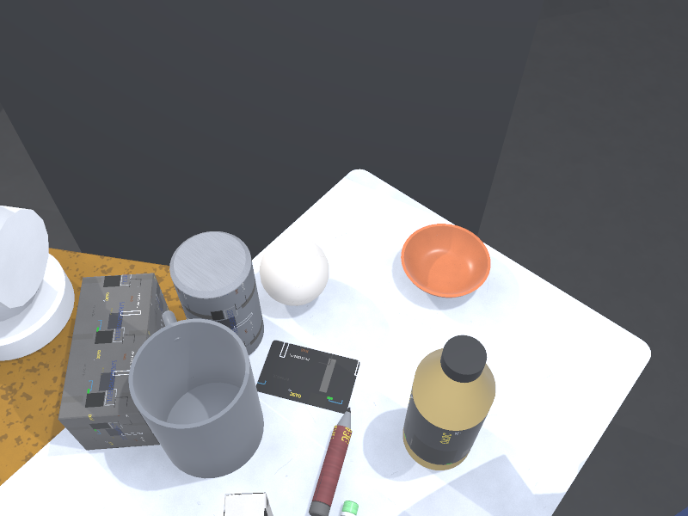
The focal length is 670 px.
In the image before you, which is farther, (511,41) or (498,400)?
(511,41)

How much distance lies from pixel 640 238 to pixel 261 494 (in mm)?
1577

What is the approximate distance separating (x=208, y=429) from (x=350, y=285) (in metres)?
0.24

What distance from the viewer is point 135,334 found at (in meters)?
0.56

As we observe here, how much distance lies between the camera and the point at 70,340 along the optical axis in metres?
0.64

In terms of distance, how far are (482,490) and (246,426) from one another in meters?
0.20

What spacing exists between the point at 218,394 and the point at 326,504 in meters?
0.14

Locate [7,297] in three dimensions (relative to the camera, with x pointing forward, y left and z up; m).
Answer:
(0.556, 0.280, -0.033)

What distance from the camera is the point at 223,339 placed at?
53.0 centimetres

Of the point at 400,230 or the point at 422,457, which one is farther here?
the point at 400,230

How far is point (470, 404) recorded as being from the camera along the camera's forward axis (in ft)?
1.55

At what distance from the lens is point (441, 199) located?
3.482ft

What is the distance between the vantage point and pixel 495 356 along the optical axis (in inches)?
24.73

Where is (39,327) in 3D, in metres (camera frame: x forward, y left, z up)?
(0.609, 0.278, -0.063)

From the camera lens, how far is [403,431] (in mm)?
574

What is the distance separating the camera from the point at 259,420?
558mm

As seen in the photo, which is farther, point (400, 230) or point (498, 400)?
point (400, 230)
